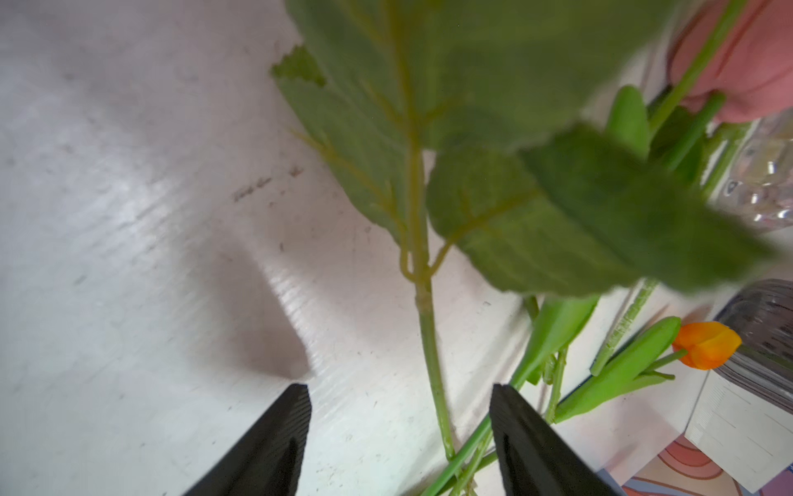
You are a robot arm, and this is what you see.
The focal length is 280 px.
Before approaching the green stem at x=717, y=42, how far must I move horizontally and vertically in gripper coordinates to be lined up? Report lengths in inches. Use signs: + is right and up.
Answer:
[4.0, 4.0]
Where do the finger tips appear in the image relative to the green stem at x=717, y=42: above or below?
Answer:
below
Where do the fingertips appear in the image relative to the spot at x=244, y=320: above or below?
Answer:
below
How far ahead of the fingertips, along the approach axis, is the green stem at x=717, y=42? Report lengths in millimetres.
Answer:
43
